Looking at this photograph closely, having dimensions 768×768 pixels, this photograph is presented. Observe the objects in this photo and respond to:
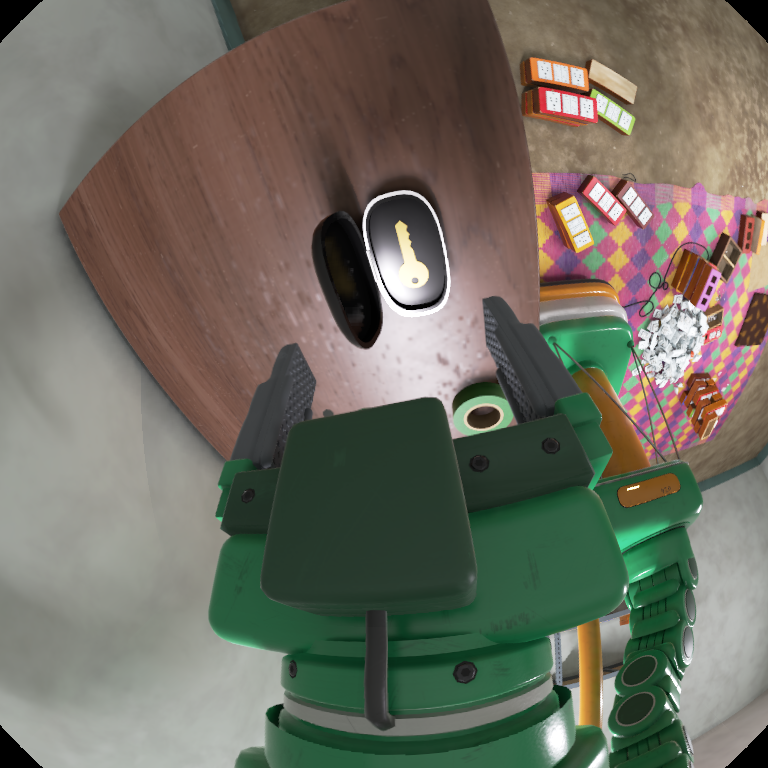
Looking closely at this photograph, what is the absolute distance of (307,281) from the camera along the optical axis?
234mm

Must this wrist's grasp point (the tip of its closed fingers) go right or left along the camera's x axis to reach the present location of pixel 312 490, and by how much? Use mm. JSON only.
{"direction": "left", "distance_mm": 16}

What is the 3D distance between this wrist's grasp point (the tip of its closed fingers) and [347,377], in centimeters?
15.1

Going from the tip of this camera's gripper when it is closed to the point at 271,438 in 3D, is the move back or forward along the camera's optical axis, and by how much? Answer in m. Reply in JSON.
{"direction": "back", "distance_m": 0.050}

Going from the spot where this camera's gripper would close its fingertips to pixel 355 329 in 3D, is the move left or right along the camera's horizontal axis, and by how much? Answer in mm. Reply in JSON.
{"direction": "left", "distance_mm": 24}

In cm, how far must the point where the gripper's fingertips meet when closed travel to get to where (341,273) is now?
6.6

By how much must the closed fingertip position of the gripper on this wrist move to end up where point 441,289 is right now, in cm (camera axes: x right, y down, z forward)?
(3.9, -5.0, 6.7)

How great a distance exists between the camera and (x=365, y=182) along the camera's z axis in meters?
0.179

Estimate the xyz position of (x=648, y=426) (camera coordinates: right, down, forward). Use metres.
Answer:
(1.638, 0.263, 1.413)

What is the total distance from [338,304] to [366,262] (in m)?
0.050

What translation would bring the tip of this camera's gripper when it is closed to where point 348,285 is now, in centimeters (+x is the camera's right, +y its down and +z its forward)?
(-2.8, -4.3, 3.9)

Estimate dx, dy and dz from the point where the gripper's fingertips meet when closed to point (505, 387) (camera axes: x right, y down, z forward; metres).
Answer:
(0.047, 0.023, -0.031)

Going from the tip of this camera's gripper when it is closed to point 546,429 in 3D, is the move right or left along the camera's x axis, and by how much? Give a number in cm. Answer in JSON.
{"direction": "right", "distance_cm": 3.5}

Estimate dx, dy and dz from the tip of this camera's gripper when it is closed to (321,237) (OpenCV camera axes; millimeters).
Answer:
(-39, -58, -3)

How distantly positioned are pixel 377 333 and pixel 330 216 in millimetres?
90

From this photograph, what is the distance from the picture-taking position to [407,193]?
6.69 inches

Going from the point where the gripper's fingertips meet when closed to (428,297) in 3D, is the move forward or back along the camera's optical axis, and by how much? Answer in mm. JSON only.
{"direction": "forward", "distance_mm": 73}

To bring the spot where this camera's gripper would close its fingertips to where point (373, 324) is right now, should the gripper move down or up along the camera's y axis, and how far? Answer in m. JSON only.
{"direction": "up", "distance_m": 0.022}

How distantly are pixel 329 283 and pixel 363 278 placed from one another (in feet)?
0.174

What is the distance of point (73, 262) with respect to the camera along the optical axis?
21.3 centimetres
